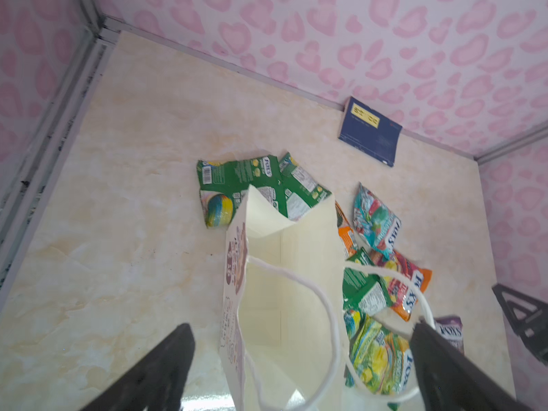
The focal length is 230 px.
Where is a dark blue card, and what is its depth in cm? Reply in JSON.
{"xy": [370, 132], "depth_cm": 66.2}
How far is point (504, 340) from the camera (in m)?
0.659
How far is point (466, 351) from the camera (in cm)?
60.2
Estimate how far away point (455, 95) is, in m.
0.631
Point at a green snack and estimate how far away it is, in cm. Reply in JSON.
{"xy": [226, 178], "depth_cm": 46.9}
